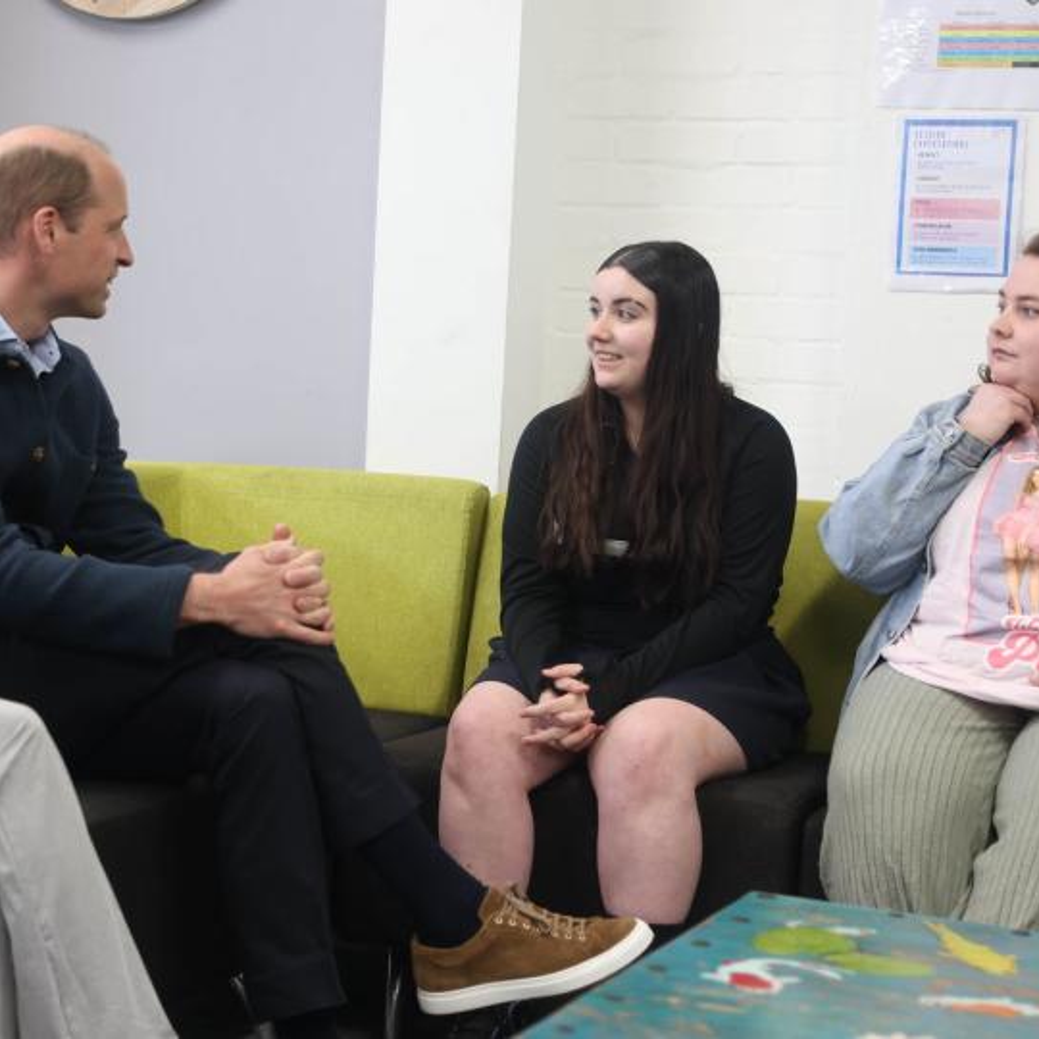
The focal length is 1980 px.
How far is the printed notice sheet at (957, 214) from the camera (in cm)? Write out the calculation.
Endpoints: (957, 116), (957, 291)
Real size ≈ 30.8 cm
Size in the image = 291 - 116 = 175 px
Distance from the camera = focal length × real size / size in the image = 1980 × 30.8 / 175 = 348.5 cm
